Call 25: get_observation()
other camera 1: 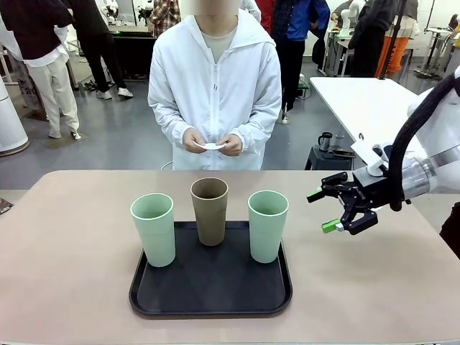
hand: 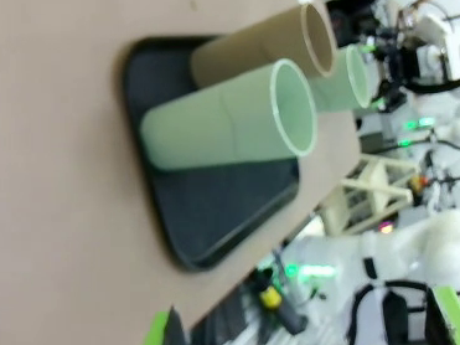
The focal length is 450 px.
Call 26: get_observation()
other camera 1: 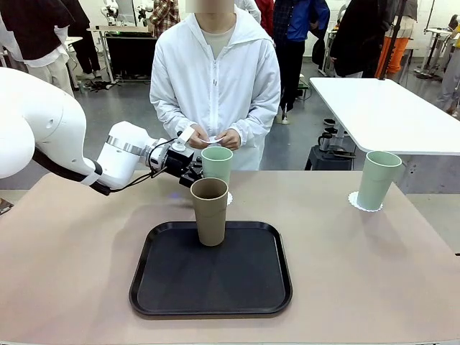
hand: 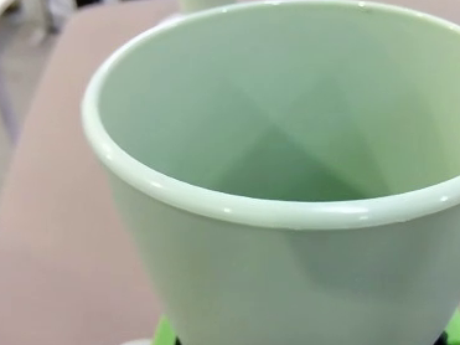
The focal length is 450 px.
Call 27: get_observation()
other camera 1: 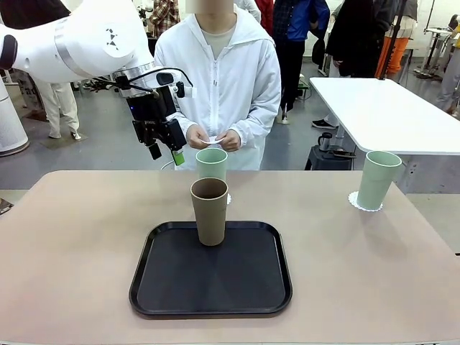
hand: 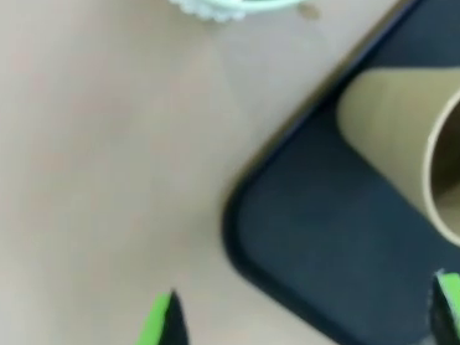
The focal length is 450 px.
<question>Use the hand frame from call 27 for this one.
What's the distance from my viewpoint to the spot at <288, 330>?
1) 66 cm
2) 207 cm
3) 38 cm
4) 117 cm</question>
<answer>3) 38 cm</answer>
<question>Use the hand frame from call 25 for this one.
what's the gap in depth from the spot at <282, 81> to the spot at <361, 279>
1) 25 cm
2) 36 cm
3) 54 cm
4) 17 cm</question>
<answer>3) 54 cm</answer>
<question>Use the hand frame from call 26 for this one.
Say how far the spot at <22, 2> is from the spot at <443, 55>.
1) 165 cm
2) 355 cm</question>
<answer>2) 355 cm</answer>
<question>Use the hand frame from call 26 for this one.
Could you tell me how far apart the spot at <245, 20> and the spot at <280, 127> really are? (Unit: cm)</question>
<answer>3 cm</answer>
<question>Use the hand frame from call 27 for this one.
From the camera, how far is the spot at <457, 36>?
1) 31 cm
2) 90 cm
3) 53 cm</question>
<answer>1) 31 cm</answer>
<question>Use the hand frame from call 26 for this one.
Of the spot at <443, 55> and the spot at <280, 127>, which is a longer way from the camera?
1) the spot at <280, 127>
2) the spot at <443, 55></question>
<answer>1) the spot at <280, 127></answer>
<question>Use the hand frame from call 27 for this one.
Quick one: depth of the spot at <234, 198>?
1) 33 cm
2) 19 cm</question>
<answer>1) 33 cm</answer>
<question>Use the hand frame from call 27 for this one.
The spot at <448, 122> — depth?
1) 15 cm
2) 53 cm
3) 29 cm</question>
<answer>3) 29 cm</answer>
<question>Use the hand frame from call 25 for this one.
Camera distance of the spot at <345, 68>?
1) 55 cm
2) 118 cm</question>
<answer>1) 55 cm</answer>
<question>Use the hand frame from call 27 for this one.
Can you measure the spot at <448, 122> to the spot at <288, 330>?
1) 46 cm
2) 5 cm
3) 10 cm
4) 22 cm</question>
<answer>4) 22 cm</answer>
